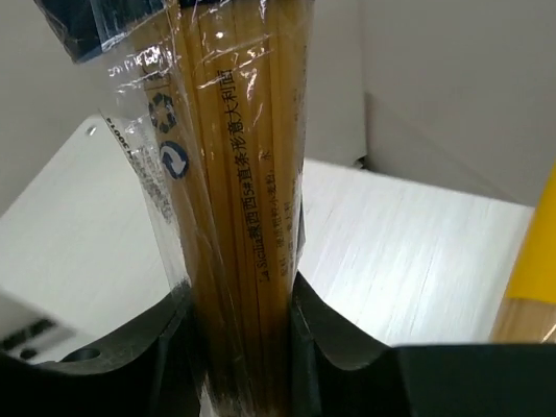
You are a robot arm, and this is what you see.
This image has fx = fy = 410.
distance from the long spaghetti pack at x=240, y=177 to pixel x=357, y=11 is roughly 58cm
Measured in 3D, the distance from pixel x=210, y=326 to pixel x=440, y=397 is 8cm.
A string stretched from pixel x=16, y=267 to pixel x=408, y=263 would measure 32cm.
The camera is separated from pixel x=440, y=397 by 3cm.
